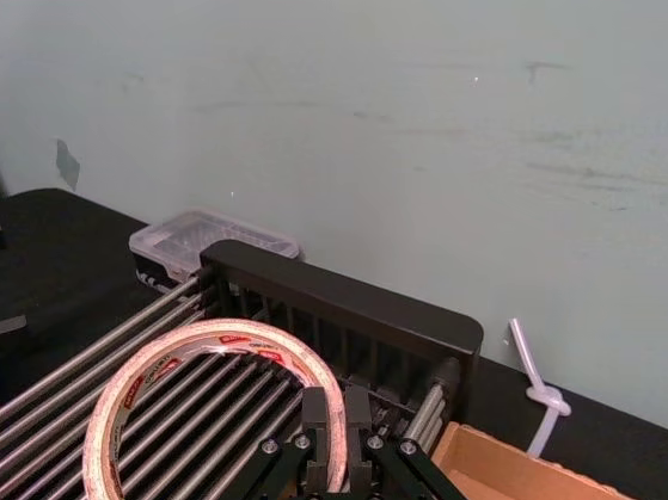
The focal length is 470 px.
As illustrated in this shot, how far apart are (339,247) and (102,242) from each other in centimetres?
31.7

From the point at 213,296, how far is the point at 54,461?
0.15 m

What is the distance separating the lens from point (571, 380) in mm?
350

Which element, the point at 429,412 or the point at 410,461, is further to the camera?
the point at 429,412

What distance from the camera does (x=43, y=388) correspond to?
0.26 meters

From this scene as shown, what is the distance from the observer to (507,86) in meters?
0.29

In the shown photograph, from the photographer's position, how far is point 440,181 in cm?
34.3

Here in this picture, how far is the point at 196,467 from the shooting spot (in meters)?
0.29

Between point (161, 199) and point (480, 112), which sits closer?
point (480, 112)

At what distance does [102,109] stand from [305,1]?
1.111 feet

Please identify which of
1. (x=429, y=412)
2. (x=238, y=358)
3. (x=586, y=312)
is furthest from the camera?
(x=238, y=358)

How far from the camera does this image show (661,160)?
0.26m

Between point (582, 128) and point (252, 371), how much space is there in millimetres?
273

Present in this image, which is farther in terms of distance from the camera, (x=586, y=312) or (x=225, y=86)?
(x=225, y=86)

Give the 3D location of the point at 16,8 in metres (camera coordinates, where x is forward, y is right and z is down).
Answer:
(0.573, -0.397, -0.302)

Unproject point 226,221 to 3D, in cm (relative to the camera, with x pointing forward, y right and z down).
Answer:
(49.4, -11.4, -3.0)

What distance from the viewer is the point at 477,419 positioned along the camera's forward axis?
0.33m

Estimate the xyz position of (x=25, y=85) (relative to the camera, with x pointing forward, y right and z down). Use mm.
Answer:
(643, -433, -232)

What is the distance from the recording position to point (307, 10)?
13.51 inches

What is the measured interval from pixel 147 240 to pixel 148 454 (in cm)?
22.1

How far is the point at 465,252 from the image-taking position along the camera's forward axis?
356 millimetres

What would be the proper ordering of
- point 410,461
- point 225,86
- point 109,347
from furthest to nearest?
point 225,86 → point 109,347 → point 410,461

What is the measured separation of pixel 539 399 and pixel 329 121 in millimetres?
257
